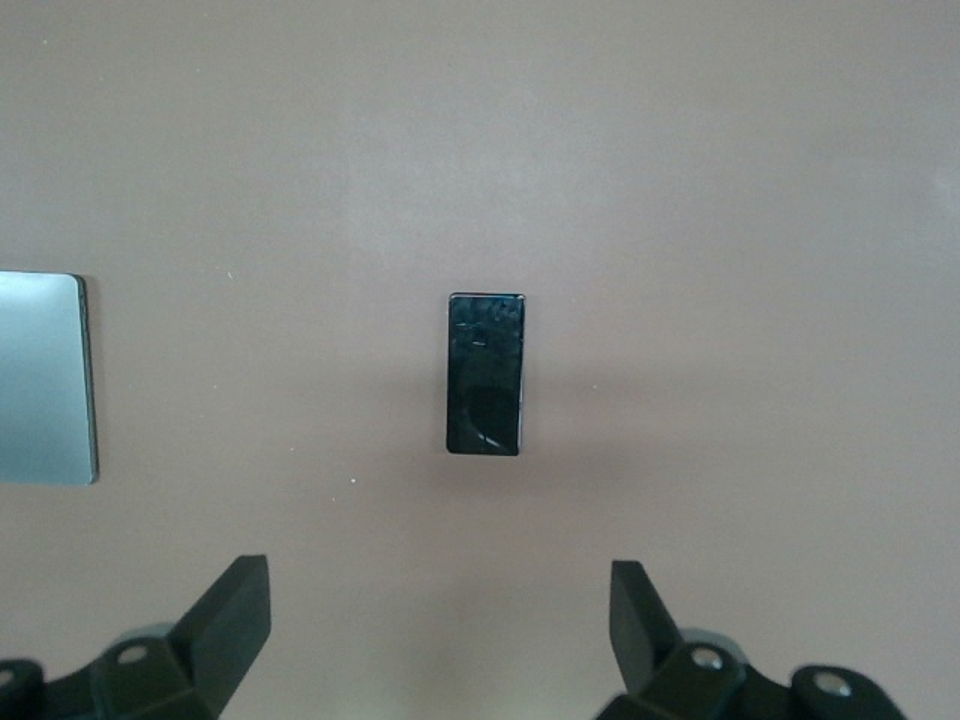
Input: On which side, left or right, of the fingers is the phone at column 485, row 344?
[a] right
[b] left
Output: a
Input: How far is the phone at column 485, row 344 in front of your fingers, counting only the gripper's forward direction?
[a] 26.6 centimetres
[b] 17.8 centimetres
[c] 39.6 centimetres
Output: c
